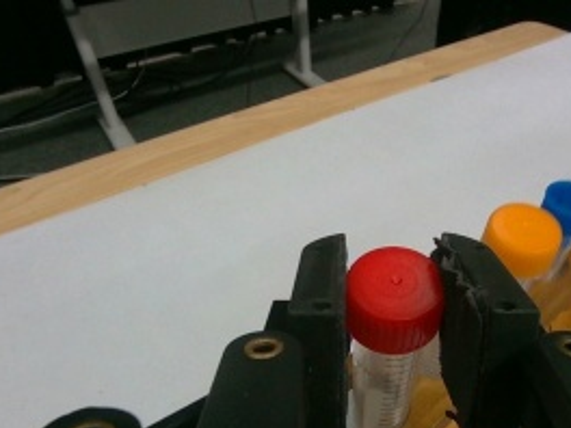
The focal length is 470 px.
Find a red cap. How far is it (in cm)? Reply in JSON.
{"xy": [394, 305], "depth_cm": 9.3}
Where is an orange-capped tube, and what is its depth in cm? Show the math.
Location: (522, 236)
Edge pixels: (496, 210), (550, 263)
Apparent size = sqrt((550 - 496)^2 + (263 - 210)^2) = 76 px
True size ≈ 2.1 cm
Distance = focal length * true size / apparent size = 470 * 2.1 / 76 = 13.0 cm
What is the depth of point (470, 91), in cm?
46.9
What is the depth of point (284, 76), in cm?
189.5
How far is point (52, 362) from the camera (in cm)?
24.6
